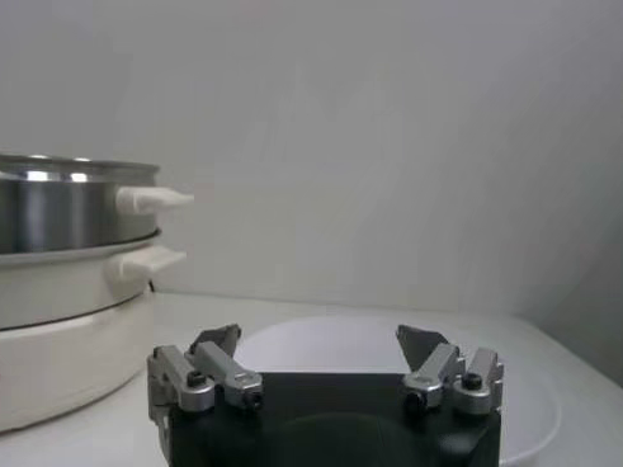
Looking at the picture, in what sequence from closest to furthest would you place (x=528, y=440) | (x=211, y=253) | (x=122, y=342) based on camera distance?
(x=528, y=440), (x=122, y=342), (x=211, y=253)

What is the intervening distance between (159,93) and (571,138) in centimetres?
69.6

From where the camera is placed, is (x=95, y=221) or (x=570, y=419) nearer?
(x=95, y=221)

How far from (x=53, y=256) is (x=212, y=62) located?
0.48 m

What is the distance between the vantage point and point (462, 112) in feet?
2.27

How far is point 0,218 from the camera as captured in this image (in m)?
0.29

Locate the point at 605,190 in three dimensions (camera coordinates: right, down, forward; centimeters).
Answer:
(49.5, -7.1, 70.8)

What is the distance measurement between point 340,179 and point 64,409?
514 millimetres

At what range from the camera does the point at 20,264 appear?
306 mm

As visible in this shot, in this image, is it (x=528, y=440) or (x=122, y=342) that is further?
(x=122, y=342)

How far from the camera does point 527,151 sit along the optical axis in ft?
2.30

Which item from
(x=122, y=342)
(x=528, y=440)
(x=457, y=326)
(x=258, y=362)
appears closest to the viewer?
(x=528, y=440)

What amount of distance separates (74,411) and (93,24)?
630 millimetres

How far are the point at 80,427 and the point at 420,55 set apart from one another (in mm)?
678

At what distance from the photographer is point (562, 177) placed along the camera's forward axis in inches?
27.79

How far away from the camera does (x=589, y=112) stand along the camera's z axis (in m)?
0.69

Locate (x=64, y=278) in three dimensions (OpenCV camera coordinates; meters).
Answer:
(-0.202, 0.037, 0.331)

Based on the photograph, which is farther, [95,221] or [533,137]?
[533,137]

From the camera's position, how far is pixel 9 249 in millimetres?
297

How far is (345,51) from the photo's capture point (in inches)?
26.89

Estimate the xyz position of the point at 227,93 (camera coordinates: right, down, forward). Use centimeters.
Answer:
(-14.2, -23.6, 69.8)

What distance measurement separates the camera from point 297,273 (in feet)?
2.44

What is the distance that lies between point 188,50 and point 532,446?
70.7 centimetres
